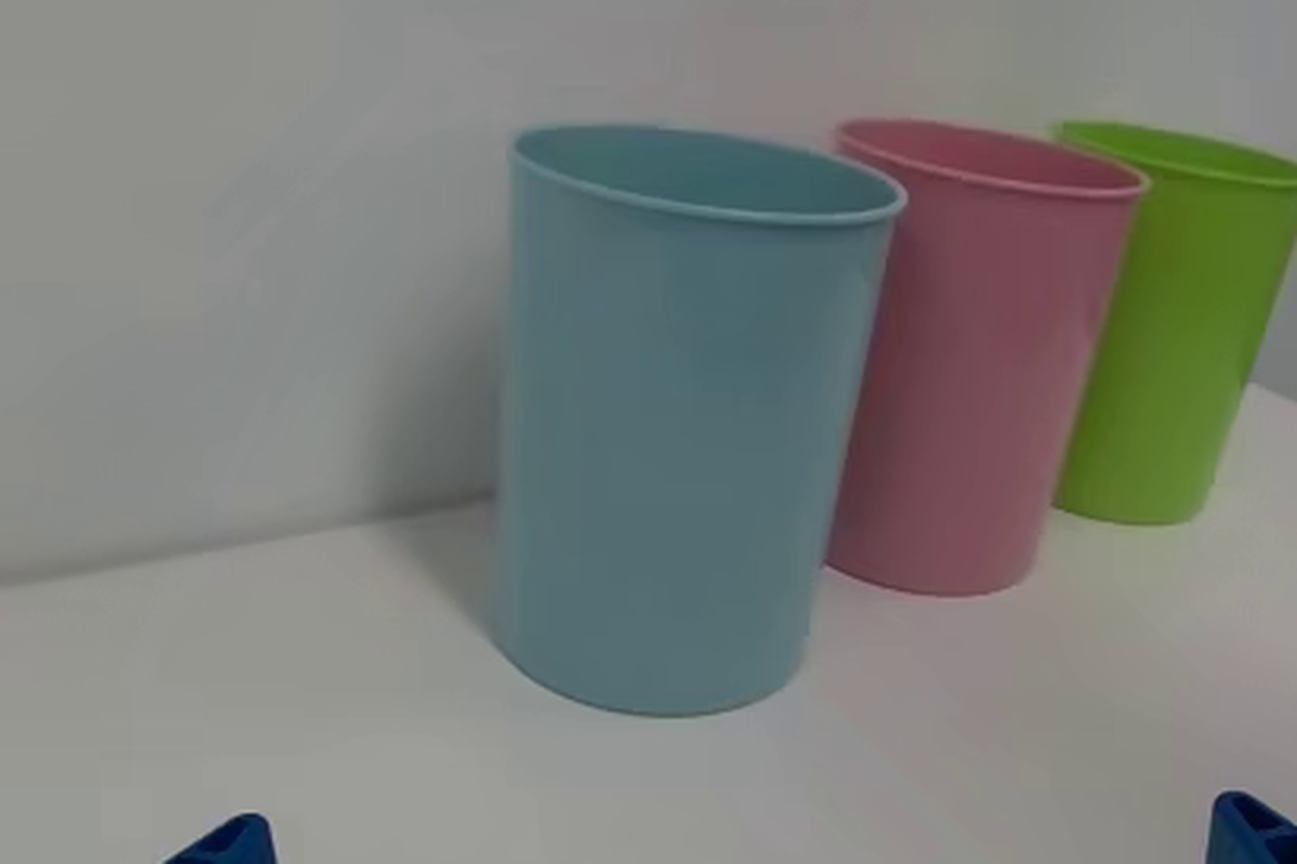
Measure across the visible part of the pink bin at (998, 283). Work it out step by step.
Actual span: about 26.5 cm
Opposite edges: (985, 591), (992, 132)
Span in the image = sqrt((992 - 985)^2 + (591 - 132)^2) = 459 px
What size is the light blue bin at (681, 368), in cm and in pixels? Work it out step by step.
Actual span: about 26.5 cm
Opposite edges: (646, 709), (713, 137)
Span in the image = sqrt((713 - 646)^2 + (709 - 137)^2) = 576 px
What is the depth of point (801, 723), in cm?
54.9
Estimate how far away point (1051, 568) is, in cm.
72.1
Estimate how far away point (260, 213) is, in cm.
56.2
